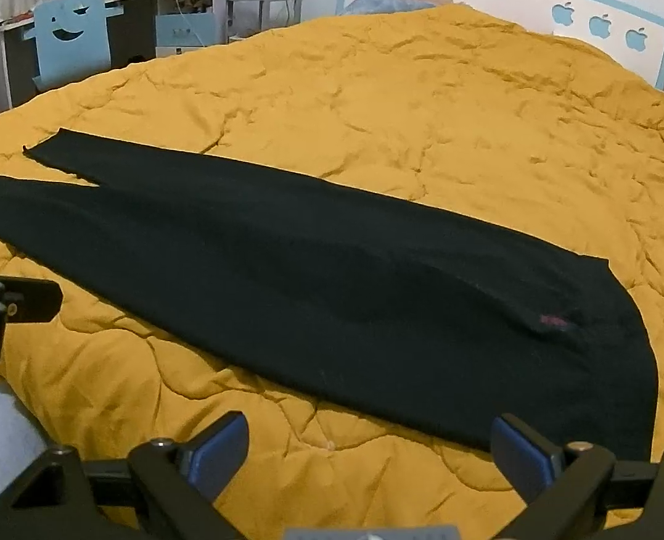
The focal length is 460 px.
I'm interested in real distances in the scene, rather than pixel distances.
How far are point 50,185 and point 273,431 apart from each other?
0.468m

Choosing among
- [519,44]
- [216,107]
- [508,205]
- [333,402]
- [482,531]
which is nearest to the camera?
[482,531]

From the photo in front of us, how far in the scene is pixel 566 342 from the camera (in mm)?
338

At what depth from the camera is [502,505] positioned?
230 mm

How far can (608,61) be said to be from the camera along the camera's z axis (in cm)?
130.3

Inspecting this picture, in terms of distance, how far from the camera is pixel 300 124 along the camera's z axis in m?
0.761

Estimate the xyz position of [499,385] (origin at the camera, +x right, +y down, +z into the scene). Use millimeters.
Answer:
(113, 78, 293)

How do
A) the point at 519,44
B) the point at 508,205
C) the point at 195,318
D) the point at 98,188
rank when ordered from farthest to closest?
the point at 519,44
the point at 508,205
the point at 98,188
the point at 195,318

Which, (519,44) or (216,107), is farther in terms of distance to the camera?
(519,44)

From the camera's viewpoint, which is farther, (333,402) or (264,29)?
(264,29)

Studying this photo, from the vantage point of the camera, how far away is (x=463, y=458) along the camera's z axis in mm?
251

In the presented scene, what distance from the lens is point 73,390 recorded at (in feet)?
0.932

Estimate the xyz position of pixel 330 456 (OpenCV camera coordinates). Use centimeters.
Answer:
(-0.2, 10.8, 25.3)

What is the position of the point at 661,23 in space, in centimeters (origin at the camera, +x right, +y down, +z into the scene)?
(130.2, -105.6, 133.8)

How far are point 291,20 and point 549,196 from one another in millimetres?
1796

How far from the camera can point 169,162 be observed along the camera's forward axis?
617mm

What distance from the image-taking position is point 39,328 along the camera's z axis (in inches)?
12.16

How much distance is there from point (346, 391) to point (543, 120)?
94.2cm

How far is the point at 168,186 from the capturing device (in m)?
0.549

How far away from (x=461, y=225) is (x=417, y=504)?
0.358 metres

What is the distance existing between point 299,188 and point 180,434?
368 millimetres

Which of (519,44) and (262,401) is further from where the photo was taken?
(519,44)

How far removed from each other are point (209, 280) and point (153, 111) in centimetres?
56.5
